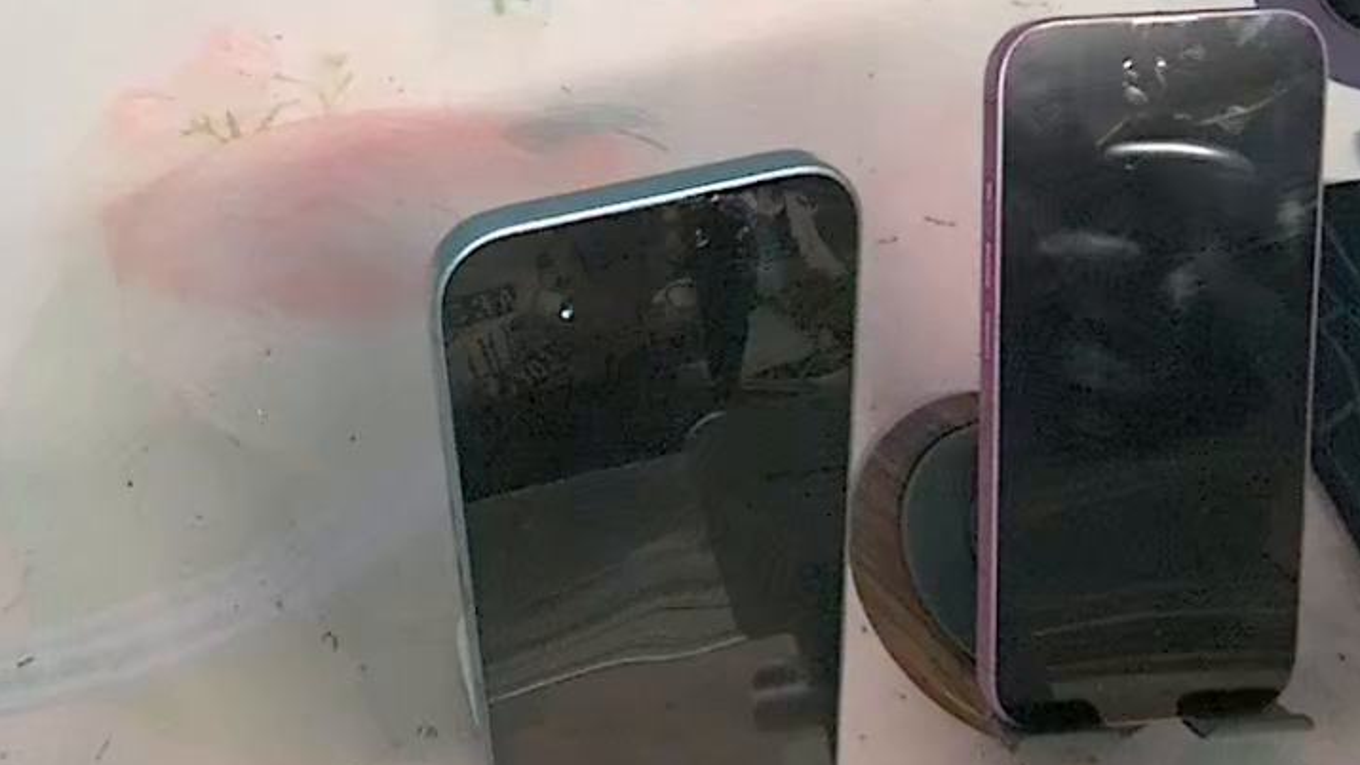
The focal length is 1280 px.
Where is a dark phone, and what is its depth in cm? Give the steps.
Pixel: (1151, 145)
Edge pixels: (1143, 720), (1156, 16)
Apparent span = √((1156 - 1143)² + (720 - 16)²) = 704 px
True span ≈ 14.4 cm
Depth = focal length × true span / apparent span = 1280 × 14.4 / 704 = 26.2 cm
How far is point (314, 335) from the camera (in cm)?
37.1
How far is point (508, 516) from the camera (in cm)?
20.7
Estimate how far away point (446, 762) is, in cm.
31.0
